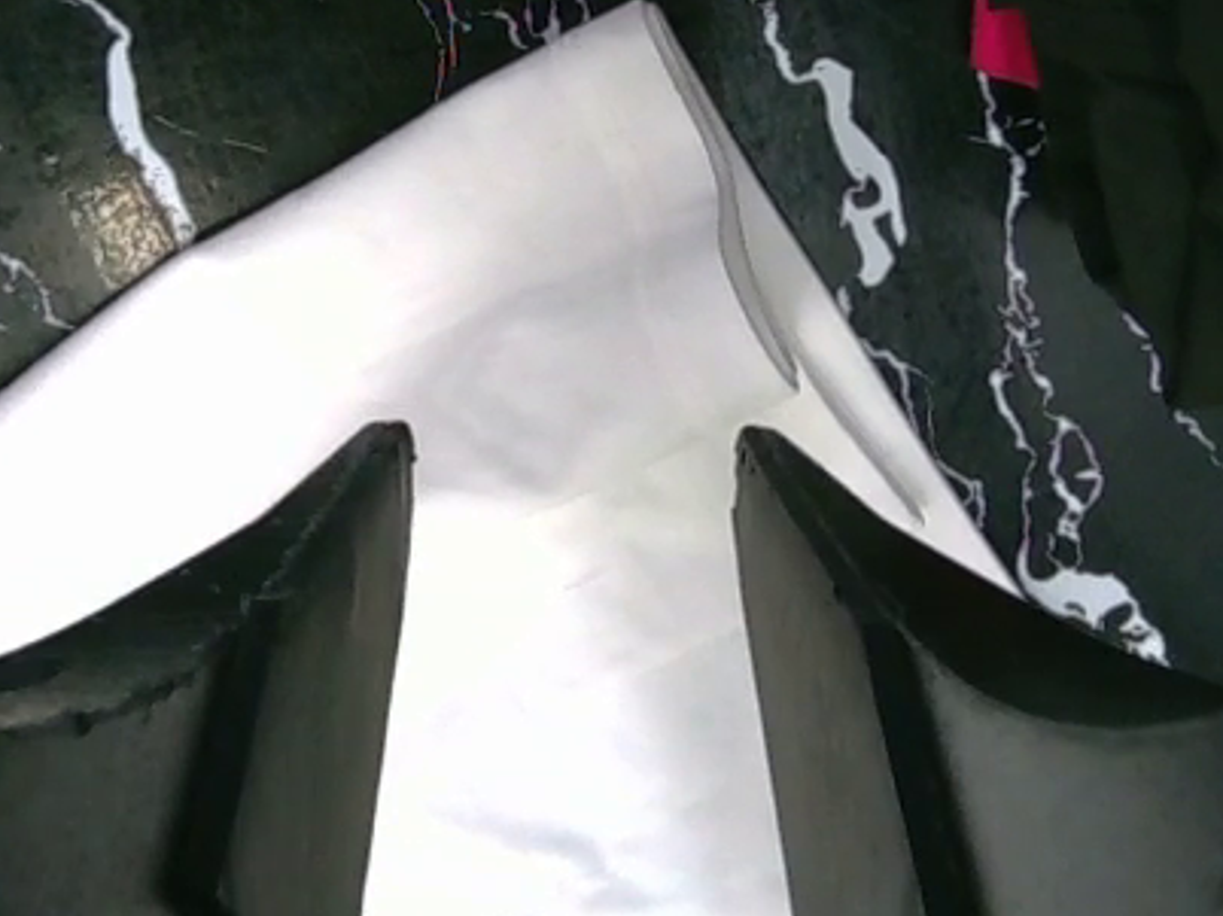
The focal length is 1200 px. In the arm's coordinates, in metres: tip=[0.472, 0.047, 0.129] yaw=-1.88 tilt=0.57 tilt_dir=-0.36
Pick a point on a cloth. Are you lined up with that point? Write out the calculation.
Cloth: at (558, 281)
Spot straight below the gripper: (556, 238)
Error right in the picture ≈ 0.000 m
Error up in the picture ≈ -0.010 m
Picture right, in the arm's axes = (cos(yaw), sin(yaw)) = (cos(-1.88), sin(-1.88)) = (-0.304, -0.953)
Picture up, in the arm's axes = (-sin(yaw), cos(yaw)) = (0.953, -0.304)
Move = error right × picture right + error up × picture up = 0.000 × (-0.304, -0.953) + (-0.010) × (0.953, -0.304) = (-0.010, 0.003) m
Goal = tip + move = (0.472, 0.047) + (-0.010, 0.003) = (0.462, 0.050) m
Distance to move = √((-0.010)² + 0.003²) = 0.010 m
Lined up (within 0.02 m)? 0.010 < 0.02, so yes
